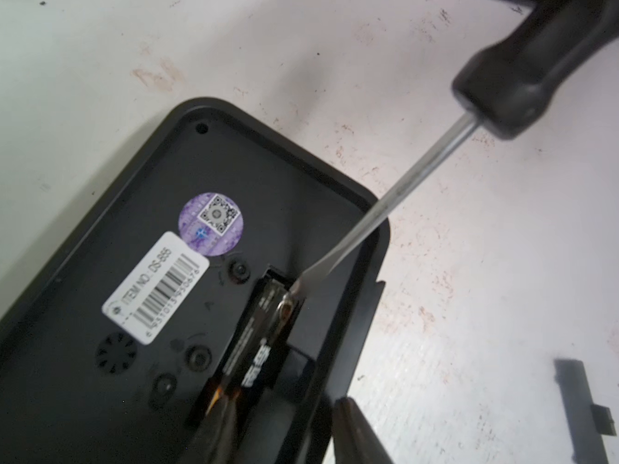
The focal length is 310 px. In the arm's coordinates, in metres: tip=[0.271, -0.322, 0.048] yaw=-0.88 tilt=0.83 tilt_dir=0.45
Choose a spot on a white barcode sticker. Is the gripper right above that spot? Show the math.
White barcode sticker: at (155, 289)
Spot straight below the gripper: (281, 407)
Offset right in the image ≈ -0.043 m
Offset up in the image ≈ 0.036 m
Image right, in the arm's axes = (cos(yaw), sin(yaw)) = (cos(-0.88), sin(-0.88)) = (0.637, -0.771)
Image up, in the arm's axes = (-sin(yaw), cos(yaw)) = (0.771, 0.637)
Move = offset right × image right + offset up × image up = -0.043 × (0.637, -0.771) + 0.036 × (0.771, 0.637) = (0.000, 0.056) m
Goal = tip + move = (0.271, -0.322) + (0.000, 0.056) = (0.271, -0.266) m
Distance to move = √(0.000² + 0.056²) = 0.056 m
Lined up (within 0.02 m)? 0.056 ≥ 0.02, so no
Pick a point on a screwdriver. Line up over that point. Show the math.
Screwdriver: at (505, 85)
Spot straight below the gripper: (281, 407)
Offset right in the image ≈ 0.035 m
Offset up in the image ≈ 0.069 m
Image right, in the arm's axes = (cos(yaw), sin(yaw)) = (cos(-0.88), sin(-0.88)) = (0.637, -0.771)
Image up, in the arm's axes = (-sin(yaw), cos(yaw)) = (0.771, 0.637)
Move = offset right × image right + offset up × image up = 0.035 × (0.637, -0.771) + 0.069 × (0.771, 0.637) = (0.075, 0.017) m
Goal = tip + move = (0.271, -0.322) + (0.075, 0.017) = (0.346, -0.305) m
Distance to move = √(0.075² + 0.017²) = 0.077 m
Already lined up (within 0.02 m)? 0.077 ≥ 0.02, so no
